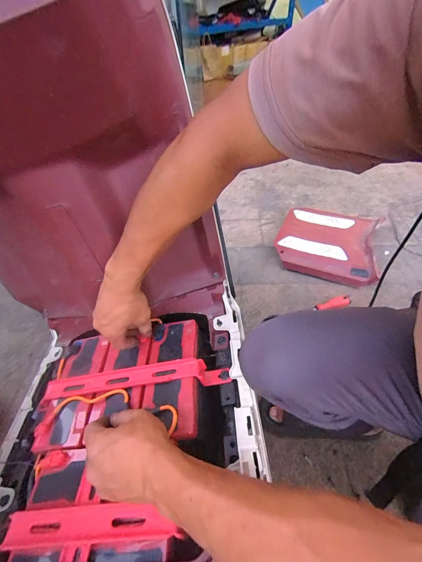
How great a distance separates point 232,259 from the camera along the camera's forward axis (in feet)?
3.244

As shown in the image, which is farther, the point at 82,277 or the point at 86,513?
the point at 82,277

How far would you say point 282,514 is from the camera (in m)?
0.170

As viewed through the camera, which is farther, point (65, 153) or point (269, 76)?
point (65, 153)

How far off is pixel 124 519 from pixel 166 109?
1.507ft

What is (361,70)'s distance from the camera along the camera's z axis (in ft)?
0.589

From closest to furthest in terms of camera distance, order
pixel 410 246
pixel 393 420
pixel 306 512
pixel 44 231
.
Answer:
1. pixel 306 512
2. pixel 393 420
3. pixel 44 231
4. pixel 410 246

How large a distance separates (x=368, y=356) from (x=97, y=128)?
397 mm

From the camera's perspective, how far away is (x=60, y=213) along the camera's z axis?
1.095ft

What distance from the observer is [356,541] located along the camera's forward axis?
14.8cm

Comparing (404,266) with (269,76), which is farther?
(404,266)

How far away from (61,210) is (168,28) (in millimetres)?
232

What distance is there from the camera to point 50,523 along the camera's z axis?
282mm

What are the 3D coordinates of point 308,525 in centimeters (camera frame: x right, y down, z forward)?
(6.0, 15.2, 16.0)

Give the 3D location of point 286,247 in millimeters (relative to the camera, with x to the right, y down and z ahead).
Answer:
(268, -119, 927)

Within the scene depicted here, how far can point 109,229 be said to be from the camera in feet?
1.215

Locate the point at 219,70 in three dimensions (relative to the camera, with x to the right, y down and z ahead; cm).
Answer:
(7.6, -184.6, 231.2)

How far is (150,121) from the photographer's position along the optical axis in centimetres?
30.8

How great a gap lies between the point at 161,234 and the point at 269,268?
26.47 inches

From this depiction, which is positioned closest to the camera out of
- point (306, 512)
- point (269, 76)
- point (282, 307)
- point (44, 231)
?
point (306, 512)

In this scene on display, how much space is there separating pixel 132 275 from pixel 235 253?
707 millimetres

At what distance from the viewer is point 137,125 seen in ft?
0.996

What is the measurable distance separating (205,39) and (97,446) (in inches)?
110.07
